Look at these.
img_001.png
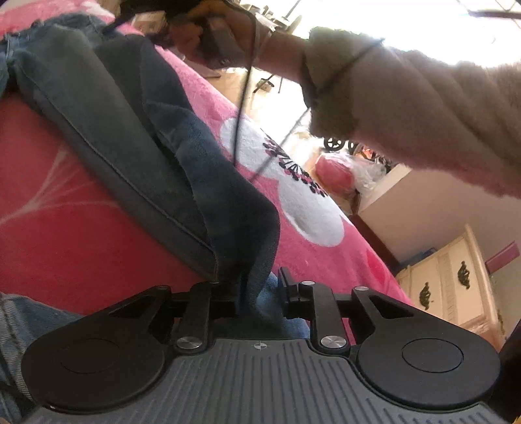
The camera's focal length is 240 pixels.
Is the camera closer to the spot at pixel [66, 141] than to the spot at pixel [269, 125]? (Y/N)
Y

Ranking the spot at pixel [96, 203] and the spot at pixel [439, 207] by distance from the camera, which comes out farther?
the spot at pixel [439, 207]

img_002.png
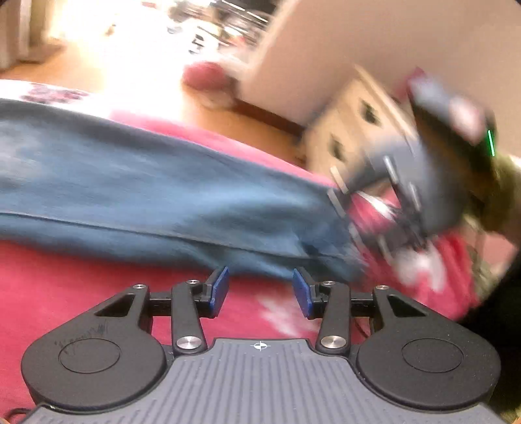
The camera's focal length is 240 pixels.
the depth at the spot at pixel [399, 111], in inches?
about 24.0 in

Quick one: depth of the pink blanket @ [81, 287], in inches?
about 5.0 in

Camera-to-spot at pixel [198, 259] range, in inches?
about 7.0 in

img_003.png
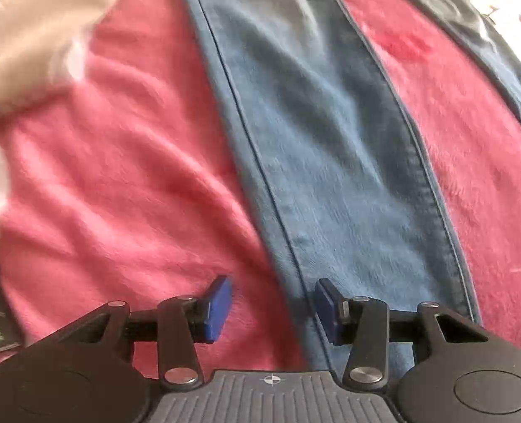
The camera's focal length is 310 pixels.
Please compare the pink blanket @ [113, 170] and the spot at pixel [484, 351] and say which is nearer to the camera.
the spot at pixel [484, 351]

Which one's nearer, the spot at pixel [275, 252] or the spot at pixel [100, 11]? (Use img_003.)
the spot at pixel [275, 252]

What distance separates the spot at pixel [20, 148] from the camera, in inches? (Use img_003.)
about 6.0 in

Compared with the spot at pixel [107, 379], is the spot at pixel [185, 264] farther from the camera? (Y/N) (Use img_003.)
Y

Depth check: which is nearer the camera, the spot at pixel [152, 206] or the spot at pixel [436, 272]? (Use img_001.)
the spot at pixel [152, 206]

